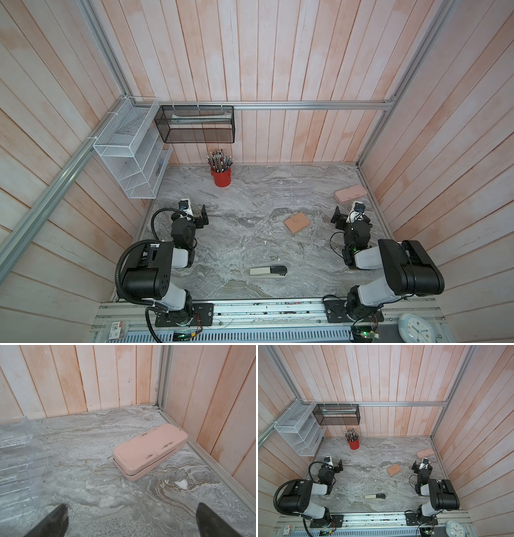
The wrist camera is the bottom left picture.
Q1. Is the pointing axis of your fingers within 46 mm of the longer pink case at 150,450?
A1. No

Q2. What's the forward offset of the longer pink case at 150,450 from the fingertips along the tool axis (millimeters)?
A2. 166 mm

